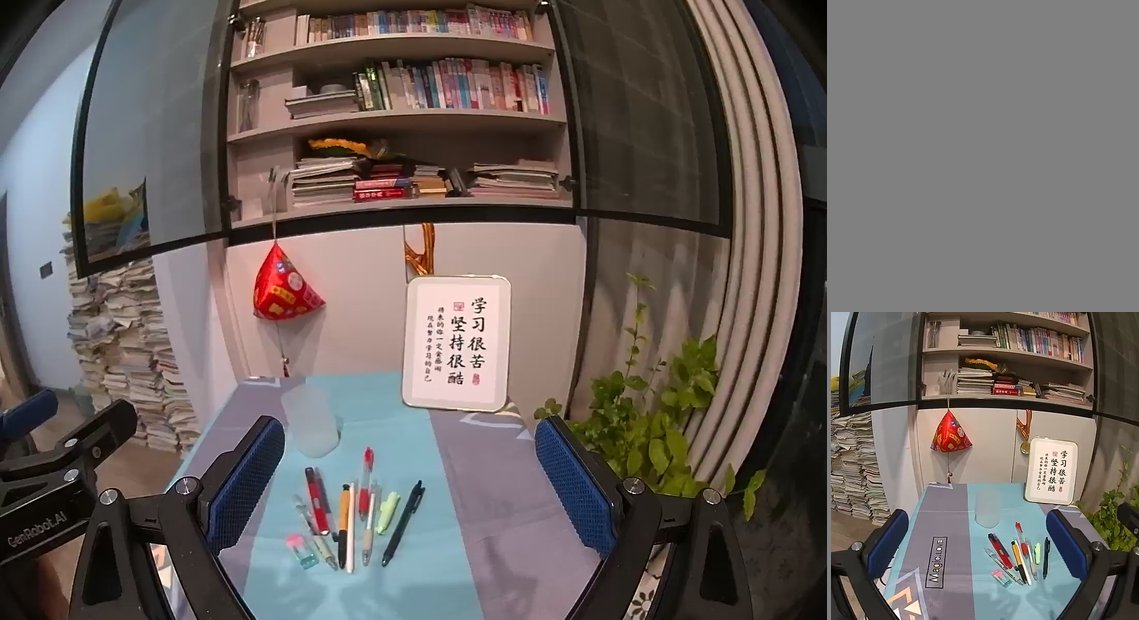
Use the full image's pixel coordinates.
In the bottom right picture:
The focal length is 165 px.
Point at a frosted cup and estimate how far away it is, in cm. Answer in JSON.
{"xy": [987, 508], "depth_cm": 43.4}
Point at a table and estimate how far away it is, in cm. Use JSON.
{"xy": [949, 530], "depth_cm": 44.3}
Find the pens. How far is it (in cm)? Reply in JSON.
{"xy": [1019, 556], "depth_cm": 34.9}
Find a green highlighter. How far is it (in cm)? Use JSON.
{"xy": [1037, 552], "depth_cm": 35.2}
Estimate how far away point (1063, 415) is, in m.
0.803
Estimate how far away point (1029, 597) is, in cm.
24.5
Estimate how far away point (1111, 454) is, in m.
0.773
